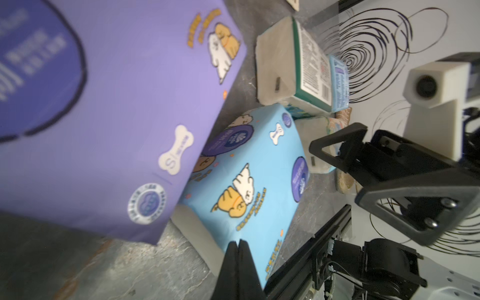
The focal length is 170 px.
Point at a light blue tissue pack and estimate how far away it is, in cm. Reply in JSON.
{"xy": [245, 186], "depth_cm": 11.5}
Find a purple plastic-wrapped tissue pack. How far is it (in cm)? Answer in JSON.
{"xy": [119, 73], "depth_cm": 6.3}
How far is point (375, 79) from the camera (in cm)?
59.8
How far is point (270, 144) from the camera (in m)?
0.14
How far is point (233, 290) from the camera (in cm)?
6.1
